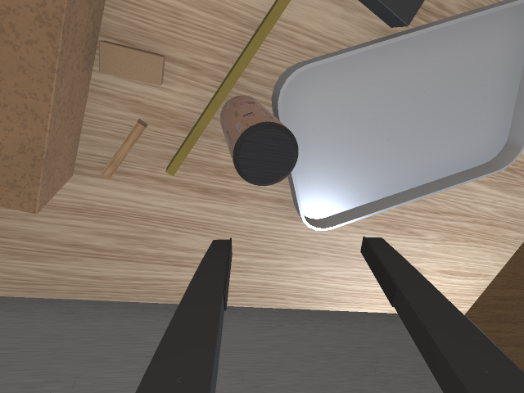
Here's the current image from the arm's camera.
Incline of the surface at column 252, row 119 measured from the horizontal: 90 degrees
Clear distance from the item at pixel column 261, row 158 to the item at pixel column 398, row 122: 1.1 cm
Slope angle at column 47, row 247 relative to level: 0 degrees
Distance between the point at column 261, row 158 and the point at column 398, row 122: 24.9 cm
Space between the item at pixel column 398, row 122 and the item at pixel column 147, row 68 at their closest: 11.9 cm
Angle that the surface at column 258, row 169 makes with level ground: 0 degrees
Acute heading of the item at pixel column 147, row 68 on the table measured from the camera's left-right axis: 14 degrees
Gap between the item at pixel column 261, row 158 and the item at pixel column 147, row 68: 6.7 cm
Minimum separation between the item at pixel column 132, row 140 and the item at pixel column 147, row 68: 4.2 cm
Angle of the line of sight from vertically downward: 30 degrees
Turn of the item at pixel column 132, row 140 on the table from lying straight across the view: 49 degrees
